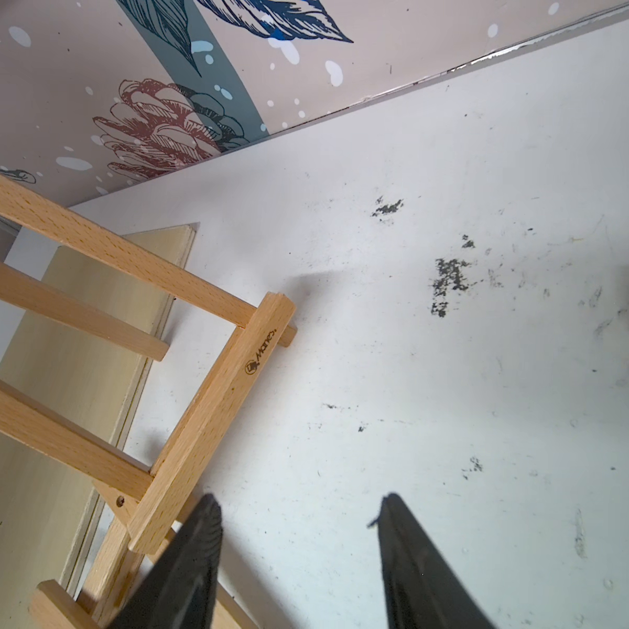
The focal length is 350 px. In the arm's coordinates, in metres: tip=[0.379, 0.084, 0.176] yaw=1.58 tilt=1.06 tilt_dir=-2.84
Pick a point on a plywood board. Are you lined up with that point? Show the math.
Plywood board: pixel (2, 535)
Going straight down, the gripper lands at: (417, 526)
Error right in the picture: about -0.407 m
Error up in the picture: about -0.011 m
Picture right, in the arm's axes = (cos(yaw), sin(yaw)) = (cos(1.58), sin(1.58)) = (-0.009, 1.000)
Picture up, in the arm's axes = (-sin(yaw), cos(yaw)) = (-1.000, -0.009)
Move = error right * picture right + error up * picture up = -0.407 * (-0.009, 1.000) + (-0.011) * (-1.000, -0.009) = (0.015, -0.407) m
Target = tip + move = (0.379, 0.084) + (0.015, -0.407) = (0.394, -0.323) m
Length of the move = sqrt(0.015^2 + (-0.407)^2) = 0.407 m
Lined up (within 0.02 m)? 0.407 >= 0.02, so no
